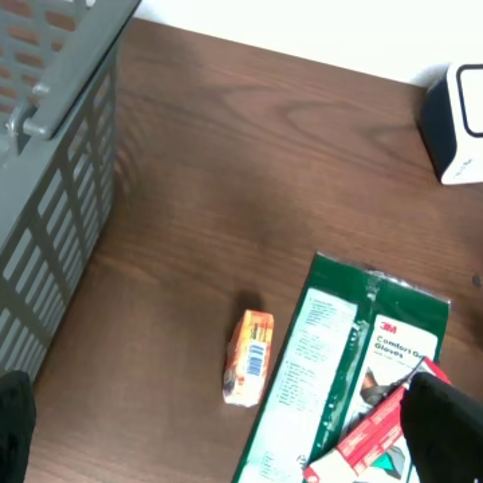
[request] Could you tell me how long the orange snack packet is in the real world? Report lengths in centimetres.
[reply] It measures roughly 8 cm.
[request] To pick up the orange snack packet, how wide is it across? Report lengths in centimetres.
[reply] Probably around 4 cm.
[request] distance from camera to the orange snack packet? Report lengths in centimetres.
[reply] Somewhere near 36 cm.
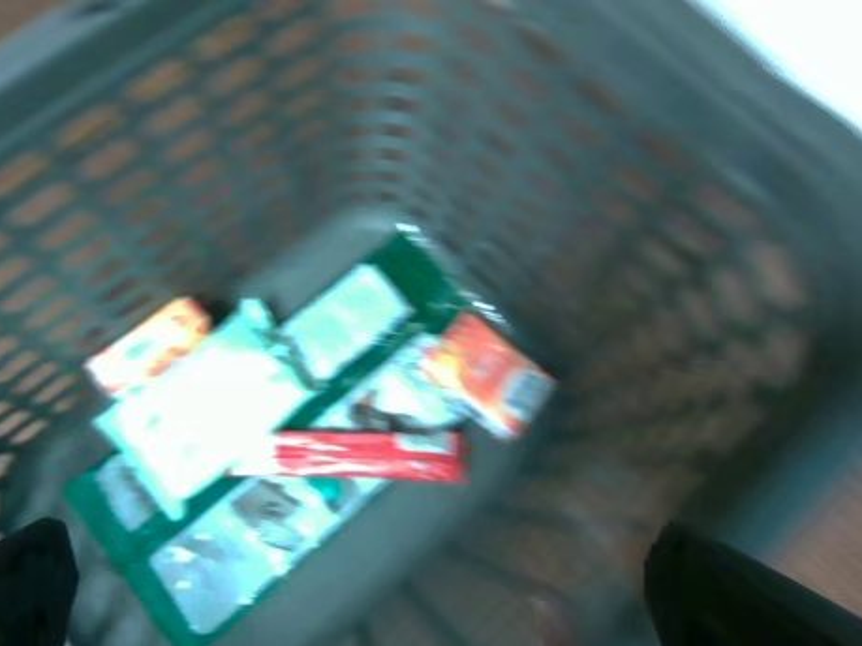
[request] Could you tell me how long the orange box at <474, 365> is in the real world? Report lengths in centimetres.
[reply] It measures roughly 8 cm.
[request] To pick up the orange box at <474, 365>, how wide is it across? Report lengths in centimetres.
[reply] Probably around 5 cm.
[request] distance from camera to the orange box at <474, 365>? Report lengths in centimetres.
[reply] Somewhere near 41 cm.
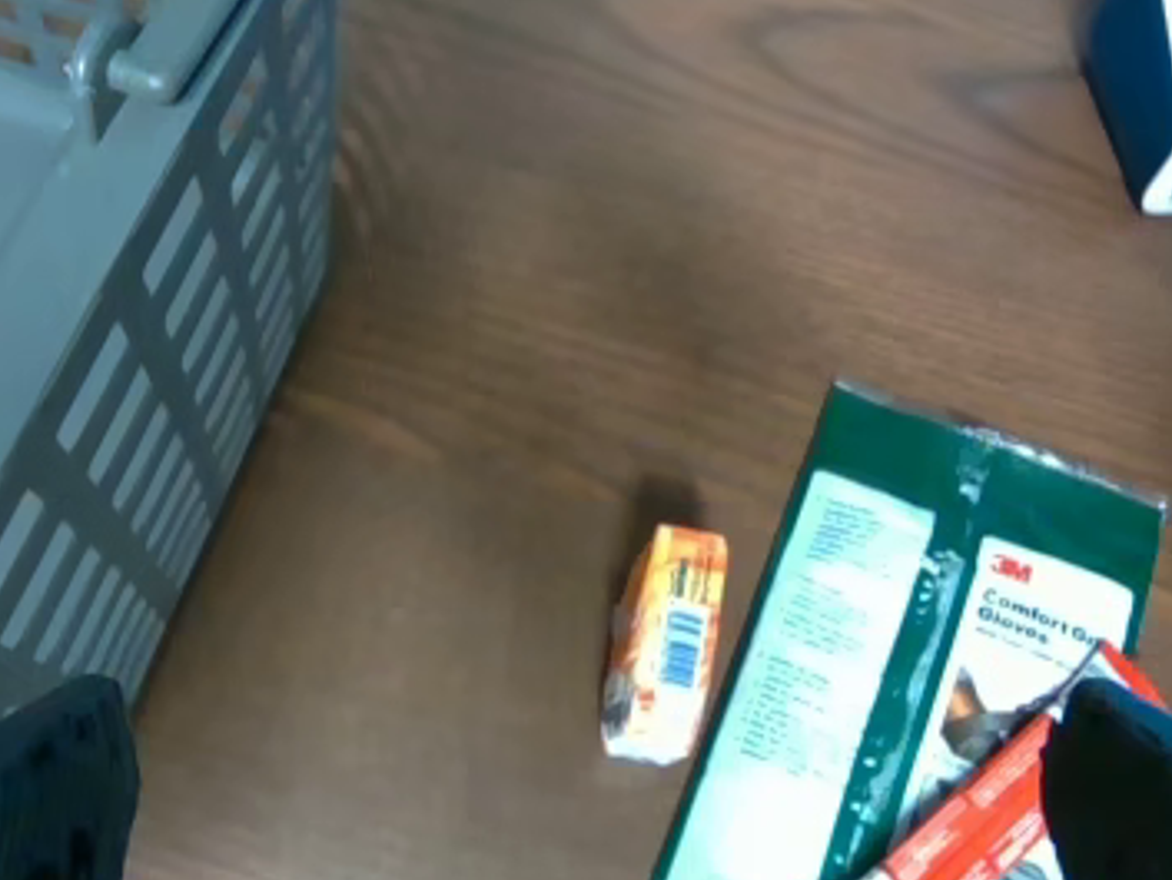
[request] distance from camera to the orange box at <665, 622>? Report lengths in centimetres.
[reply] Somewhere near 36 cm.
